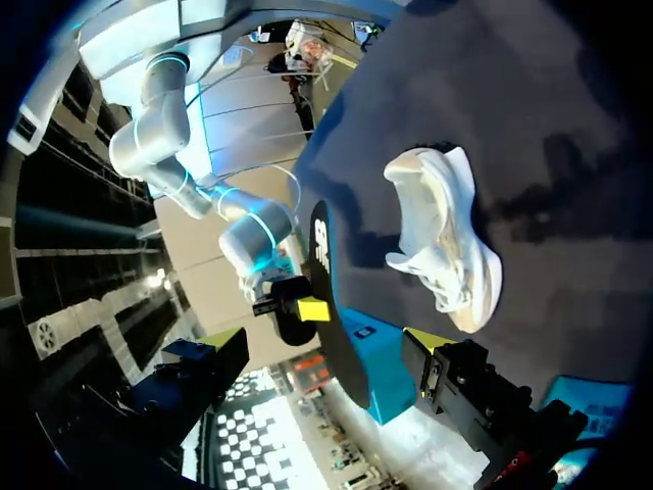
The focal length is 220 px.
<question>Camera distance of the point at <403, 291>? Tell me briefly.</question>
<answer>It's about 19.0 in away.</answer>
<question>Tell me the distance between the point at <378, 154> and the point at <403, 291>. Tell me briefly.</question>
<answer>Roughly 12.5 in.</answer>
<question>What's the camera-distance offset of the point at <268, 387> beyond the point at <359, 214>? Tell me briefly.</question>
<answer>Around 203.5 in deeper.</answer>
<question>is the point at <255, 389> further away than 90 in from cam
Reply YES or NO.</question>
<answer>YES</answer>
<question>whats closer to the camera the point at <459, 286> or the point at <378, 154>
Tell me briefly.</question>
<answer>The point at <459, 286>, it seems.</answer>
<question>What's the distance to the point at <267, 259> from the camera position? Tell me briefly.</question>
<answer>It's about 18.3 in away.</answer>
